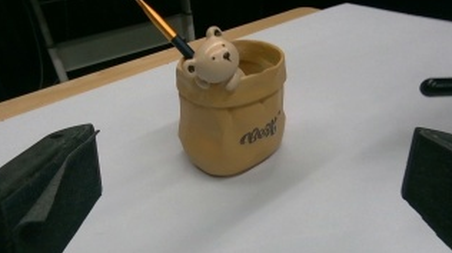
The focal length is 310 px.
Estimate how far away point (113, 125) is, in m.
0.305
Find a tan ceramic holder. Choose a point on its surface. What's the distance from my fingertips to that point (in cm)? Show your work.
Where the fingertips would meet: at (245, 142), depth ≈ 11.4 cm
Tan ceramic holder: at (232, 120), depth ≈ 20.4 cm
Ahead = object depth − fingertip depth = 20.4 − 11.4 = 9.0 cm
Right of the fingertips ≈ -0.1 cm
Down from the fingertips ≈ -0.8 cm
Total distance = √(ahead² + right² + down²) = √(9.0² + (-0.1)² + (-0.8)²) = 9.0 cm
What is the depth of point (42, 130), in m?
0.305
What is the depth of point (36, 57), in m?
1.537
